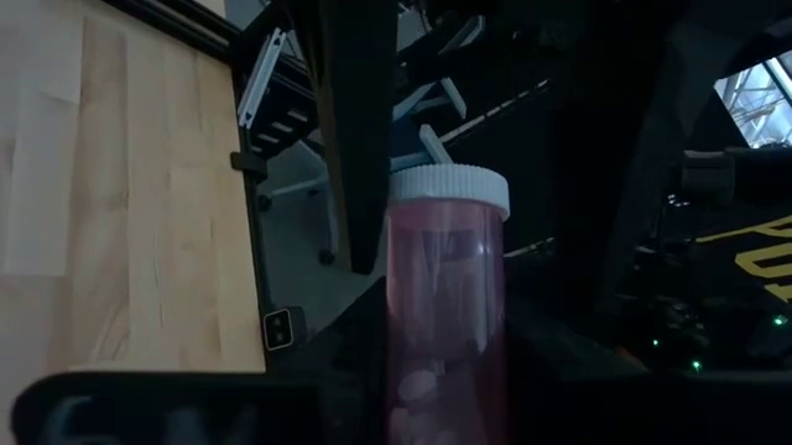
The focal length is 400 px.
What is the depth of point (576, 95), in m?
0.10
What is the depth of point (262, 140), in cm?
81.9
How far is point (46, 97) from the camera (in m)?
0.40
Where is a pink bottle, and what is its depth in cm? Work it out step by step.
Position in the image: (449, 197)
Endpoints: (387, 304), (502, 305)
Size in the image = √((502 - 387)² + (305 - 304)²) = 115 px
Actual size ≈ 2.2 cm
Depth = focal length × actual size / size in the image = 400 × 2.2 / 115 = 7.7 cm
